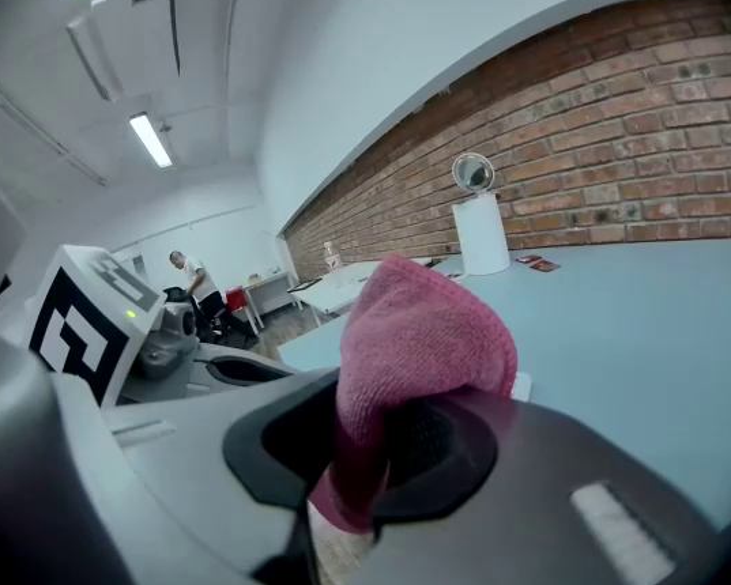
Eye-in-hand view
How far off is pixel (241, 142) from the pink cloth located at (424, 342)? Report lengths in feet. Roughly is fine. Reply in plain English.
About 13 ft.
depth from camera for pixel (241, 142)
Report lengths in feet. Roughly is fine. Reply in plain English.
8 ft or so.
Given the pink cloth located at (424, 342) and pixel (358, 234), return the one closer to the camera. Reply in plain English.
The pink cloth located at (424, 342) is closer to the camera.
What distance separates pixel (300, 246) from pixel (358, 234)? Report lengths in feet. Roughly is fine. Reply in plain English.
My estimate is 5 ft.
